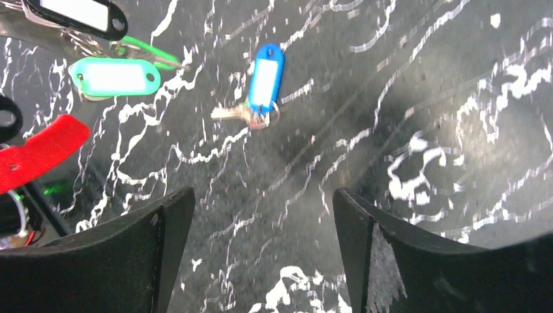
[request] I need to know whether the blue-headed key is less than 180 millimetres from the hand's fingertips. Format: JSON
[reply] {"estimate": true}
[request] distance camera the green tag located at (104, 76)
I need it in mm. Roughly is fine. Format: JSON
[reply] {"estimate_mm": 147}
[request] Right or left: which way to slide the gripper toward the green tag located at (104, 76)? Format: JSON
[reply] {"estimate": "left"}
